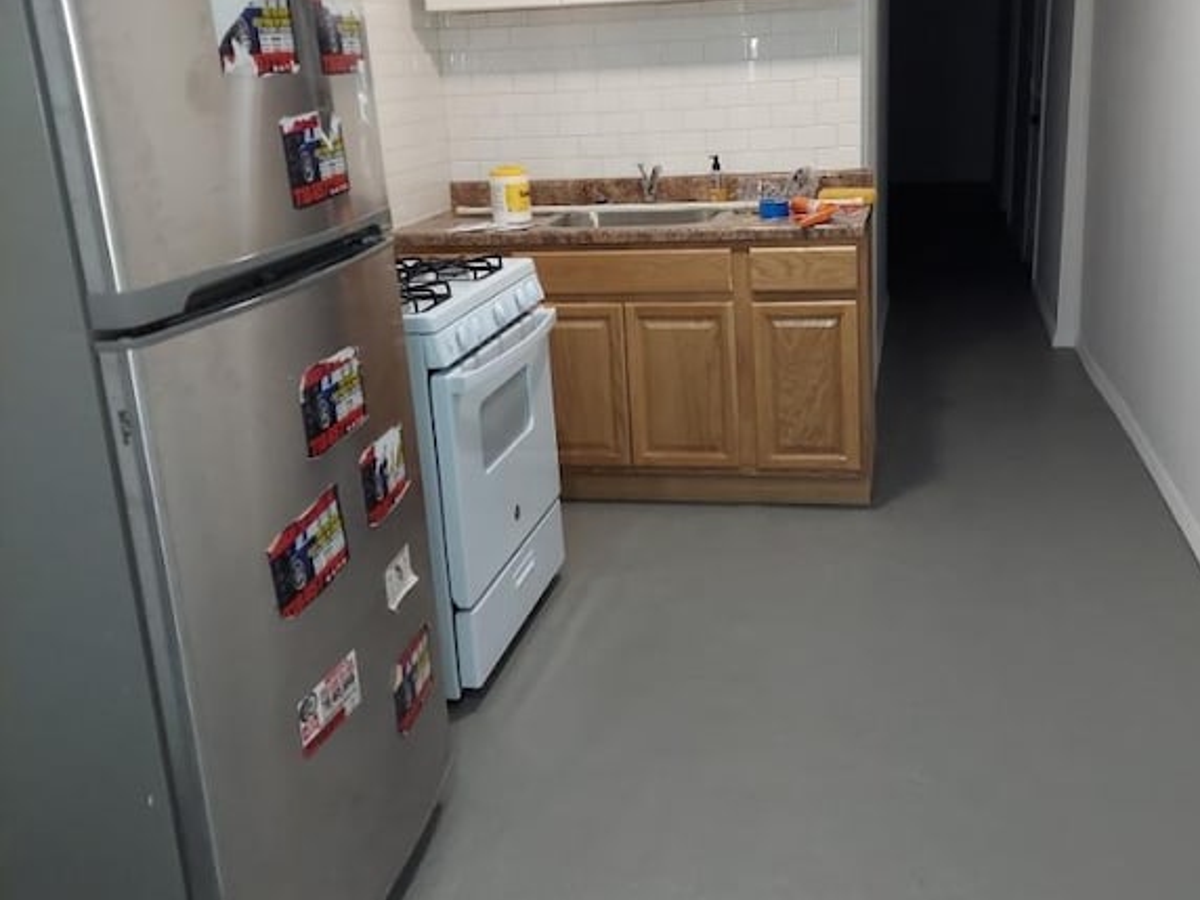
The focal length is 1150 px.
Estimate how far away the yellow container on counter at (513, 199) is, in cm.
397.3
